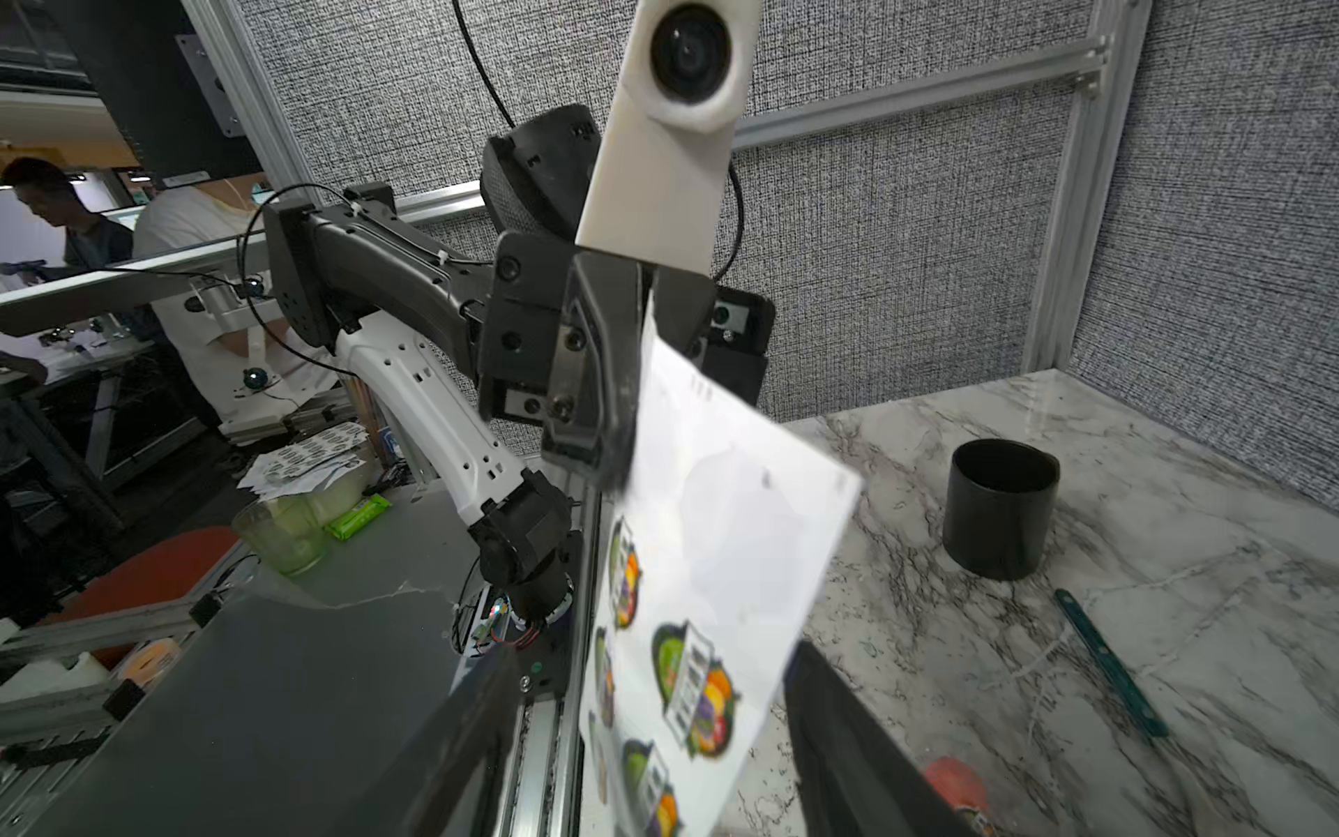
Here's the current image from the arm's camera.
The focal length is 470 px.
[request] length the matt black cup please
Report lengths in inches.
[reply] That's around 5.0 inches.
